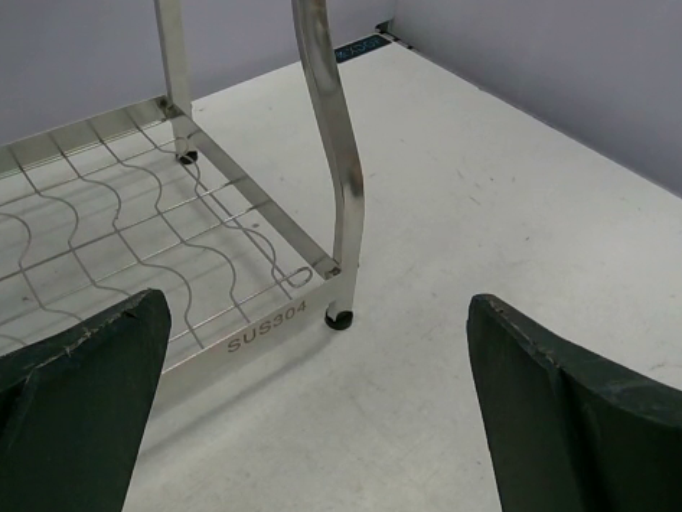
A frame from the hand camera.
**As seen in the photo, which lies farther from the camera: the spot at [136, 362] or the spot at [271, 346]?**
the spot at [271, 346]

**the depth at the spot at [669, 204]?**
around 620 mm

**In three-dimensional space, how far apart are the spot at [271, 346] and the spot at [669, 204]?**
around 466 mm

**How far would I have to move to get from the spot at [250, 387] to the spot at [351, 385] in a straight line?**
around 77 mm

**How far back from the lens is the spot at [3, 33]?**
around 519 mm

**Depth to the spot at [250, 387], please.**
around 432 mm

